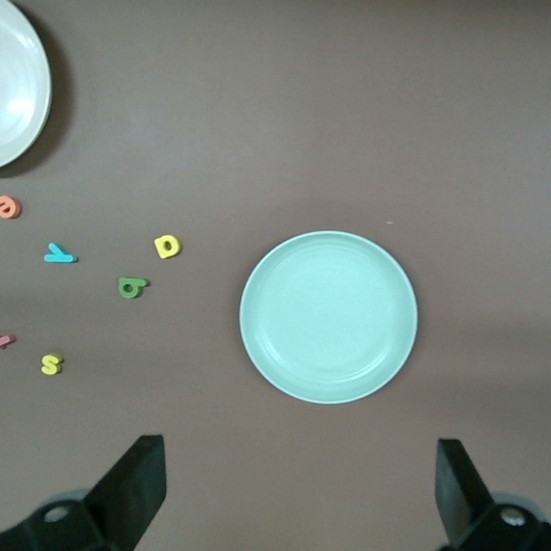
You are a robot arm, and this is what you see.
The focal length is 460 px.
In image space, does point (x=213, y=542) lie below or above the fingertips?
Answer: below
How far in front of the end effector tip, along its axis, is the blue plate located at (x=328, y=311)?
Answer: 14.8 in
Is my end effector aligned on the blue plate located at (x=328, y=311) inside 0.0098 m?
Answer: nope
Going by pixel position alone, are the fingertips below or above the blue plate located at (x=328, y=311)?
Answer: below
